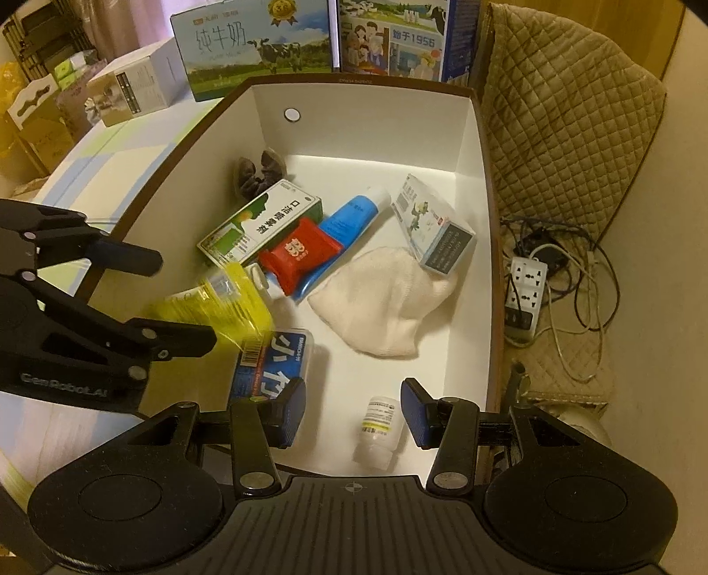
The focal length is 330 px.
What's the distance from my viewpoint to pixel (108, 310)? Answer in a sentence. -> From the viewpoint of this photo, pixel (108, 310) is 18.0 cm away.
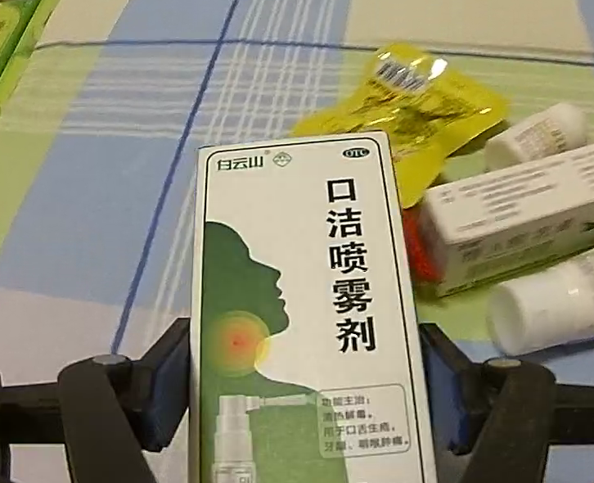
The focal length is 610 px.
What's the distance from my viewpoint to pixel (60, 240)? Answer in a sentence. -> From the viewpoint of this photo, pixel (60, 240) is 26.2 cm away.
